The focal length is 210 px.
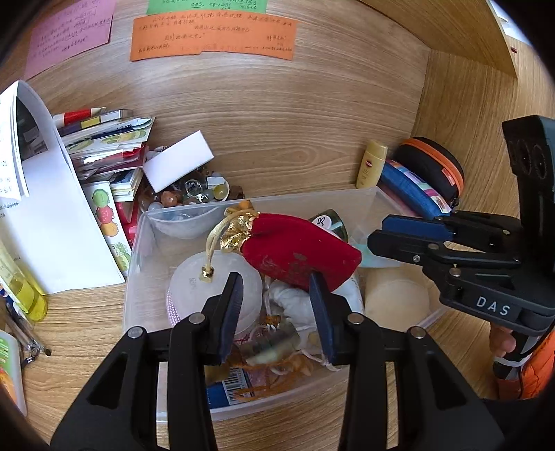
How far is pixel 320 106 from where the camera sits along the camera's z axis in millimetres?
285

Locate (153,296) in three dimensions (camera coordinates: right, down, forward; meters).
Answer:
(-0.097, 0.057, 0.140)

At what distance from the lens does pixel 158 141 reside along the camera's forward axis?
0.739ft

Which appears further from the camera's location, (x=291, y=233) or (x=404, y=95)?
(x=404, y=95)

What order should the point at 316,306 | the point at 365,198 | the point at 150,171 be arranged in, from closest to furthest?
the point at 316,306 < the point at 150,171 < the point at 365,198

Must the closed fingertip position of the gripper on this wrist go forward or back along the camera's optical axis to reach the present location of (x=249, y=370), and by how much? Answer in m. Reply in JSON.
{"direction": "back", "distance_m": 0.019}

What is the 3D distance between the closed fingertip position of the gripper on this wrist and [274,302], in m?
0.03

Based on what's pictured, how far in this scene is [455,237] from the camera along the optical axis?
0.409 ft

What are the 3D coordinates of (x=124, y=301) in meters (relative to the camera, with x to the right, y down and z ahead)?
(-0.091, 0.046, 0.097)

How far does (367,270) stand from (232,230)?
11.5cm

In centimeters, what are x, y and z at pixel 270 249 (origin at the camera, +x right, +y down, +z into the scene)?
(-0.5, 1.6, 12.9)

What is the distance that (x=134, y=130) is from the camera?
0.15m

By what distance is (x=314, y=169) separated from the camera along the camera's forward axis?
35.5 centimetres

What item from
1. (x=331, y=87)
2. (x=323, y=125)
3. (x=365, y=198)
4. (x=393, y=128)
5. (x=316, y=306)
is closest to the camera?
(x=316, y=306)

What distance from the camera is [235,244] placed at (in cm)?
14.7

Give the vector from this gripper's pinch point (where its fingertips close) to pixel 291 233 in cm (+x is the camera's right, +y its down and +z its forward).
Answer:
(0.8, -3.0, -1.2)

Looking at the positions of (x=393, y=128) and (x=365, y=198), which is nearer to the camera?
(x=365, y=198)

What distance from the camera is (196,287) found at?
12.9cm

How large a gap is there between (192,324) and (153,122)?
0.24 m

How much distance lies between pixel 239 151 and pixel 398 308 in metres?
0.27

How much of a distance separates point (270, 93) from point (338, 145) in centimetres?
15.6

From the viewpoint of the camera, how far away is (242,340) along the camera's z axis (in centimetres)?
12.6

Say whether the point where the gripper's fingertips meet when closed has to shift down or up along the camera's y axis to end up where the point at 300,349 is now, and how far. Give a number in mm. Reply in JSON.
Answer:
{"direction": "down", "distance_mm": 52}

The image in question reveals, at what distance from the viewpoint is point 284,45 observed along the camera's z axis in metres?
0.20

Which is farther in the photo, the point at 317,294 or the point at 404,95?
the point at 404,95

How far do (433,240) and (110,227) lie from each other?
25.5 cm

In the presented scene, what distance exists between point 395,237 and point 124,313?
0.573 feet
